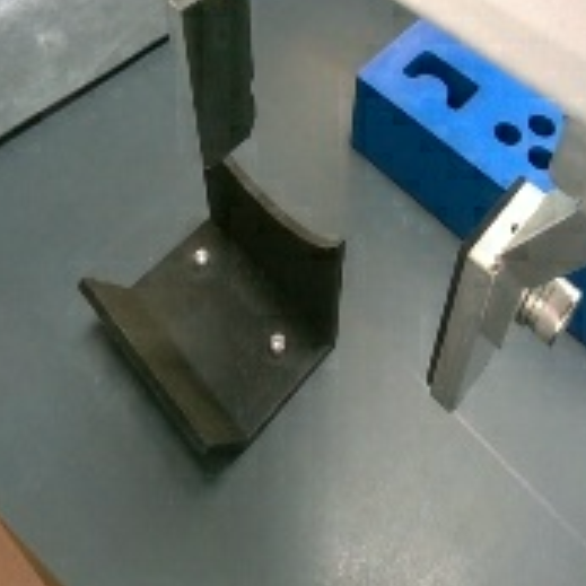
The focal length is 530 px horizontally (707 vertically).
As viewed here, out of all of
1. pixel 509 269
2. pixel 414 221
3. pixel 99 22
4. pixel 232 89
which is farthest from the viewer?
pixel 99 22

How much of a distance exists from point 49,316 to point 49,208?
7.9 centimetres

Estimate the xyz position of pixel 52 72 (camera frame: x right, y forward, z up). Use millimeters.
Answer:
(-200, 451, 137)

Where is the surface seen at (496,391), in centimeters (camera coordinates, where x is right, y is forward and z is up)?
(12.7, 32.5, -4.6)

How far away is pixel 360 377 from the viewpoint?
1.086ft

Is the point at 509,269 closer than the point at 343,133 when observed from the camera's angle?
Yes

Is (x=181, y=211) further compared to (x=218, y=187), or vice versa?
(x=181, y=211)

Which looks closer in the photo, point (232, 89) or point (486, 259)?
point (486, 259)

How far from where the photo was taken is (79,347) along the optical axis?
0.34 meters

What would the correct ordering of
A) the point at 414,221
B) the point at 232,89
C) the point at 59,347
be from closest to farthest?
the point at 232,89, the point at 59,347, the point at 414,221

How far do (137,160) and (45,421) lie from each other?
0.578ft

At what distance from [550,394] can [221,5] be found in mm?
282

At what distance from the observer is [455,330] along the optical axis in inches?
4.72

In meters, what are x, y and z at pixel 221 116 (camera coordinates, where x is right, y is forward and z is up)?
(-0.019, 0.142, 0.035)

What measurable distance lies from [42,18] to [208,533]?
1.159 ft

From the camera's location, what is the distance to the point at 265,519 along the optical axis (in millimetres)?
288

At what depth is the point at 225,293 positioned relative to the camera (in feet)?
1.16

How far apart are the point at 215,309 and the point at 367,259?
0.364 feet

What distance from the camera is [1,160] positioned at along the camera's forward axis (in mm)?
427

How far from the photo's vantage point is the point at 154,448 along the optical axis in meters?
0.31

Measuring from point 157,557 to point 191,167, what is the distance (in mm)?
230

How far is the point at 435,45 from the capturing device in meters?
0.41

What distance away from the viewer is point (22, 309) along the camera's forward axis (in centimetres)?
35.7
